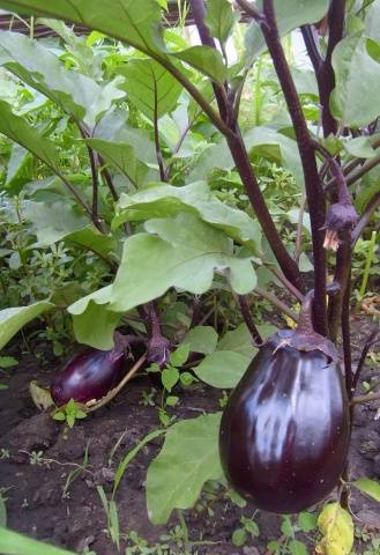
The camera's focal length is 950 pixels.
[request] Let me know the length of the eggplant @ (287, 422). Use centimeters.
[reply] 19.8 centimetres.
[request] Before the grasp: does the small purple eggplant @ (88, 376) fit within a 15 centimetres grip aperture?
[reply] Yes.
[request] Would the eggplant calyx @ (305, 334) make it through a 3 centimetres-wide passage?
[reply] No.
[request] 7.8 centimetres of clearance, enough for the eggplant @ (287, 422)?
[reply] No.
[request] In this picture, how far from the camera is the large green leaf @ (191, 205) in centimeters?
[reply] 86.3 centimetres.
